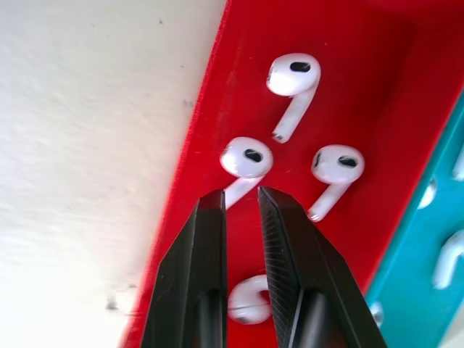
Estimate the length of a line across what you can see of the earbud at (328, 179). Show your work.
Actual size ≈ 2.0 cm
Endpoints: (312, 165), (343, 192)
Apparent size = √((343 − 312)² + (192 − 165)²) = 41 px
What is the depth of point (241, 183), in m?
0.126
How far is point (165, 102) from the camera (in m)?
0.129
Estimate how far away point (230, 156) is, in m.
0.118
